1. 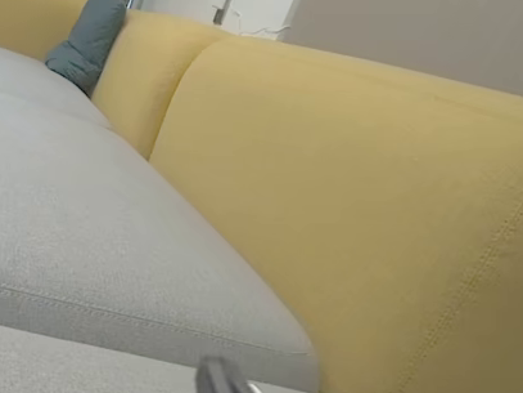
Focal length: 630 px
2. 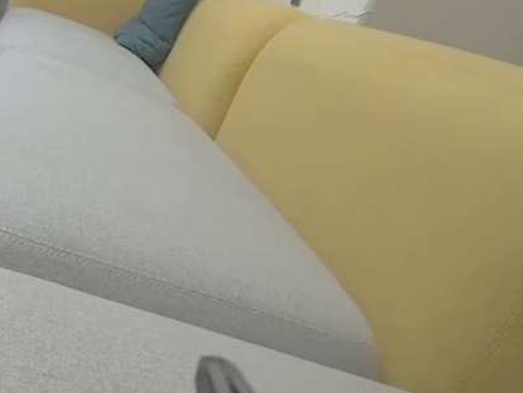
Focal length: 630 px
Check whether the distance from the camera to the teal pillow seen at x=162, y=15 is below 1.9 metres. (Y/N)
N
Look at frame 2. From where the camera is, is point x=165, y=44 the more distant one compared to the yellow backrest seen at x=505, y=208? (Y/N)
Y
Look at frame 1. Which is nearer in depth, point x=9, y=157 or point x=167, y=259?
point x=167, y=259
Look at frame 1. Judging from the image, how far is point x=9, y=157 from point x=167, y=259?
approximately 0.318 metres
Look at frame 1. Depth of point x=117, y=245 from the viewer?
approximately 0.736 metres
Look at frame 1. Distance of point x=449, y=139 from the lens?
approximately 0.836 metres
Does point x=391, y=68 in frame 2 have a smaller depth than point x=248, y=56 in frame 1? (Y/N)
Y
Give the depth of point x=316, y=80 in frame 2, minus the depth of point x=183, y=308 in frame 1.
0.653 metres
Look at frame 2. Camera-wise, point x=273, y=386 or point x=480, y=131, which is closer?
point x=273, y=386
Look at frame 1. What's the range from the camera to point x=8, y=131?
approximately 1.079 metres
